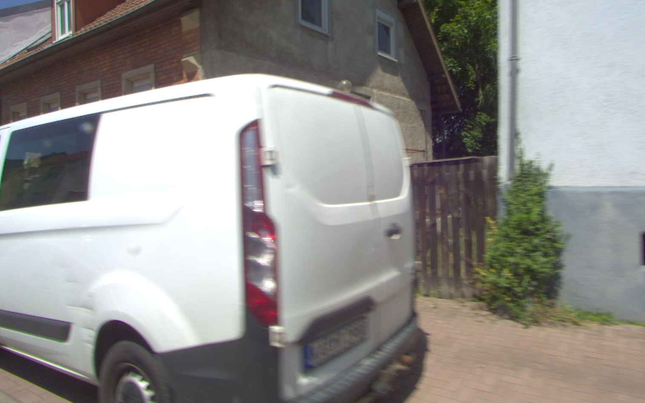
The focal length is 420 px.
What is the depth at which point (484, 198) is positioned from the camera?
4.68 metres

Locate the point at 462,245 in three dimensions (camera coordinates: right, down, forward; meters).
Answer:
(1.66, 0.50, 4.88)

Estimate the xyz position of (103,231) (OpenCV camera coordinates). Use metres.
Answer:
(-1.18, 0.16, 2.33)

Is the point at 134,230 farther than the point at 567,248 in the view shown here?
No

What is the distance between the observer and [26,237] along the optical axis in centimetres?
281

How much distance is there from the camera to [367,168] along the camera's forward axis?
7.79 feet

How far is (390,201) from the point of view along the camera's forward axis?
2598 millimetres

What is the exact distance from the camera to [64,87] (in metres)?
11.0

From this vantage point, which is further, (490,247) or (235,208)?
(490,247)

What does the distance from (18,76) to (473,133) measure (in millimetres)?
14766

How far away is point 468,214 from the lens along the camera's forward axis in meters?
4.83

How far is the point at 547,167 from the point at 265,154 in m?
3.51

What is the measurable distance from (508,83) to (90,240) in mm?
4132

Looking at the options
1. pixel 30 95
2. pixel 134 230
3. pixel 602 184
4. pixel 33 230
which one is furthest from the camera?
pixel 30 95

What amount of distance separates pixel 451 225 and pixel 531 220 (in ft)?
3.50

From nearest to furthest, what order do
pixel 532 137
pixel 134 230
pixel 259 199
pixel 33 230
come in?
pixel 259 199
pixel 134 230
pixel 33 230
pixel 532 137

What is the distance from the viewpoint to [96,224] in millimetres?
2359

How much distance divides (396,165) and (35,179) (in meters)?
2.86

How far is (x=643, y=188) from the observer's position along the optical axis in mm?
3725

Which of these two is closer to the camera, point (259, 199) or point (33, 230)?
point (259, 199)

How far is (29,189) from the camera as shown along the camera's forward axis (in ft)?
10.2

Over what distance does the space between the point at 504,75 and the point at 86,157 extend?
4.04m

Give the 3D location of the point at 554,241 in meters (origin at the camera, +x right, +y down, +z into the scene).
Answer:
(2.29, 0.38, 4.02)
